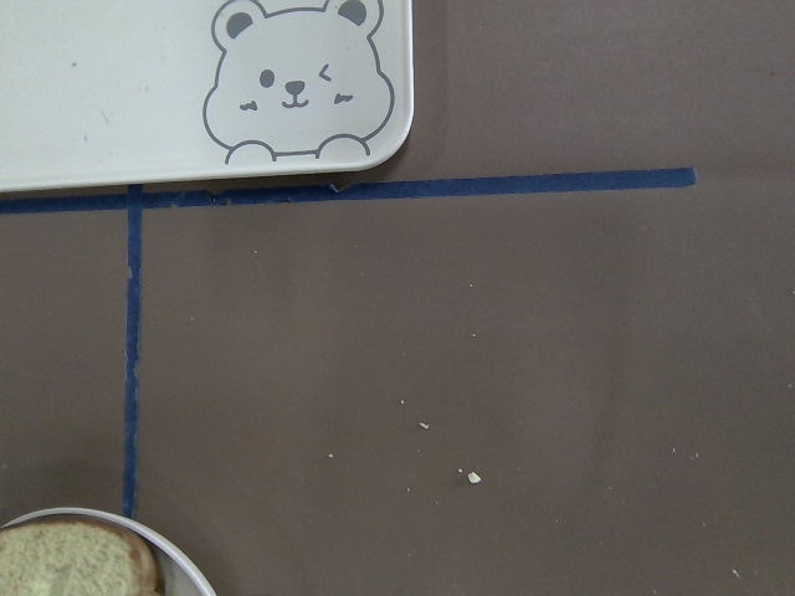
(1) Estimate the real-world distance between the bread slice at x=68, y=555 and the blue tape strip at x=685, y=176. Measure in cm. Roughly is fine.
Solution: It's about 39 centimetres.
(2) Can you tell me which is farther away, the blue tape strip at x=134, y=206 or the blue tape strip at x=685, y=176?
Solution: I'd go with the blue tape strip at x=134, y=206.
